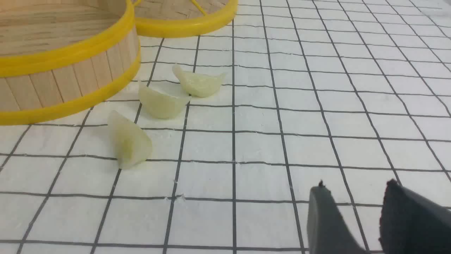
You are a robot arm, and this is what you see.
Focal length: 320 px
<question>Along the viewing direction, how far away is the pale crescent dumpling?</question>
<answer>27.0 centimeters.</answer>
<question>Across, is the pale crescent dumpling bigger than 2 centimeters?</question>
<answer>Yes.</answer>
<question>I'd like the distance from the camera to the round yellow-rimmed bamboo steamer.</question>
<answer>28.8 centimeters.</answer>
